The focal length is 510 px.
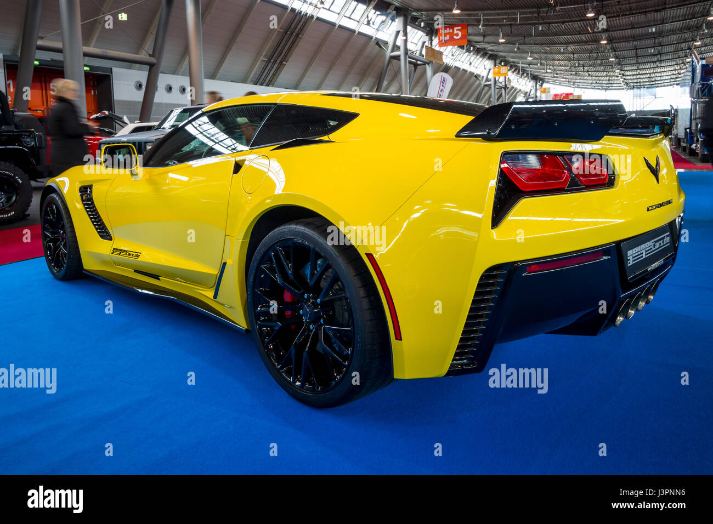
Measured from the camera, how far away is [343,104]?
6.69 feet

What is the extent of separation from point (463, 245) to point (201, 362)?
150 cm

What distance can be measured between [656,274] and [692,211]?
521cm

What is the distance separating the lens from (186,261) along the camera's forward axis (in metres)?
2.46

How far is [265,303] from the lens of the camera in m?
2.03

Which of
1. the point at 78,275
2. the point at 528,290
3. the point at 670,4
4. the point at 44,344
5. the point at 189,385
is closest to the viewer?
the point at 528,290

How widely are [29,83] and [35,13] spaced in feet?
5.00

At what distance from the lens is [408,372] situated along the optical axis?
1.60m

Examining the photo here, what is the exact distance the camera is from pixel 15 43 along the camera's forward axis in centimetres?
1475

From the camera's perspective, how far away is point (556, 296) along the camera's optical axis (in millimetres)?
1557

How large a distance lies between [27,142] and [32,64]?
6285 millimetres

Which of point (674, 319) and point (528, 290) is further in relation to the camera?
point (674, 319)

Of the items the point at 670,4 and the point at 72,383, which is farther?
the point at 670,4

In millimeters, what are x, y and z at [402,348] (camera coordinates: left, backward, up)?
(-143, -1586, -271)

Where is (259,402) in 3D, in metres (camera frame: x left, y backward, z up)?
(0.39, -2.01, -0.56)

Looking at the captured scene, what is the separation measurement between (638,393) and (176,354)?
204cm

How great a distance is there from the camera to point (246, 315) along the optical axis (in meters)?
2.19

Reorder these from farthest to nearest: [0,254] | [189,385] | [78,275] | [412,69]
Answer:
[412,69] > [0,254] > [78,275] > [189,385]

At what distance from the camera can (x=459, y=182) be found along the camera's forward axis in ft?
4.83

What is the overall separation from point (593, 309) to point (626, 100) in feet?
204

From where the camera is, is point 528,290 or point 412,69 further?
point 412,69

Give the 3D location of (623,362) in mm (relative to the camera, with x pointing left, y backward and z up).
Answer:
(-1181, -2240, -443)

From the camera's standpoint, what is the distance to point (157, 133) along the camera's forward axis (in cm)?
924
